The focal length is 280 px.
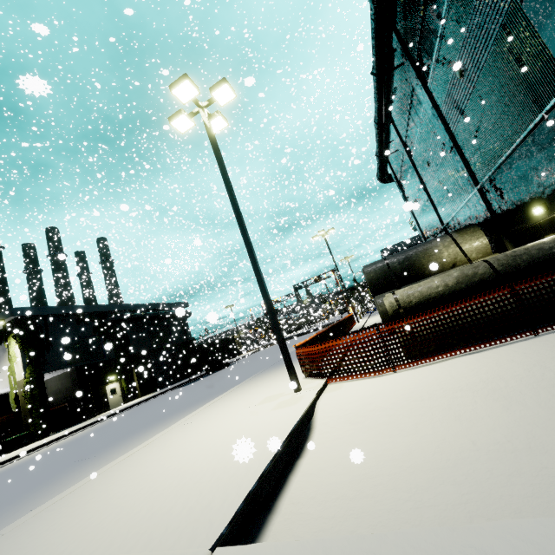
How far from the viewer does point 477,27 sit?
912 centimetres

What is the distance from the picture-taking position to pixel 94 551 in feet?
10.9

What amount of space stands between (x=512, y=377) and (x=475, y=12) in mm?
11364

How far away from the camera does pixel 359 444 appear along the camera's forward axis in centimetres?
461

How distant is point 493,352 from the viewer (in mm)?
5805

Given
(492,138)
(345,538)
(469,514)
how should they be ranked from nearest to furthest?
1. (345,538)
2. (469,514)
3. (492,138)

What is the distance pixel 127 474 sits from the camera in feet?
18.9

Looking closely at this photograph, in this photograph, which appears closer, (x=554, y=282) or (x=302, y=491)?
(x=302, y=491)

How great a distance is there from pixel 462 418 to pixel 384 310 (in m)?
9.05

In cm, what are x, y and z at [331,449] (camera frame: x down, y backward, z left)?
(296, -477, -93)

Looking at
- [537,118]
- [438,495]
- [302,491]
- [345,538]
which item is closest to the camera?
[345,538]

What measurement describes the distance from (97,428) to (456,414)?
70.9 feet

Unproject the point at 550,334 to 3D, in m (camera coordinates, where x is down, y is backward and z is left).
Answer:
(1.17, -5.70, -5.60)

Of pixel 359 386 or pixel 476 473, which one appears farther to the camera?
pixel 359 386

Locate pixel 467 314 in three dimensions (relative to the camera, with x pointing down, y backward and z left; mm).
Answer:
(926, -6973, -4783)

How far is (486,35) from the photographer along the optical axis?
8867mm

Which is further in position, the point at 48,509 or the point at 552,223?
the point at 552,223

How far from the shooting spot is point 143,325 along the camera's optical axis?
35.0 metres

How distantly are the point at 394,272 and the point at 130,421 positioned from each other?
54.9ft

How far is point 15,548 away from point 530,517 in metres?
6.67

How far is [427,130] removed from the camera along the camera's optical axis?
655 inches

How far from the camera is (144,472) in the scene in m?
5.55

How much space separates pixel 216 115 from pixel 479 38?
9.21 meters
